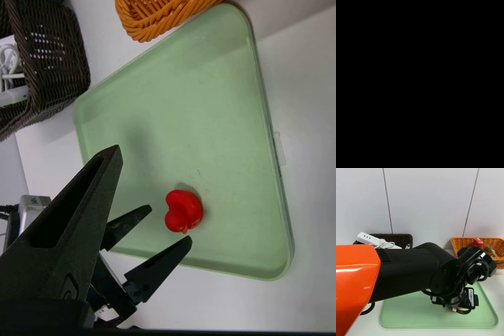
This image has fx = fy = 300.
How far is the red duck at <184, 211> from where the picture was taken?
roughly 34.2 cm
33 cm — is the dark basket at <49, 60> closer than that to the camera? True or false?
false
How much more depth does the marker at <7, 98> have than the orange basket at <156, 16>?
roughly 18.3 cm
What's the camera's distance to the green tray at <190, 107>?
roughly 34.0 cm
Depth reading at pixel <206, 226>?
roughly 35.1 cm
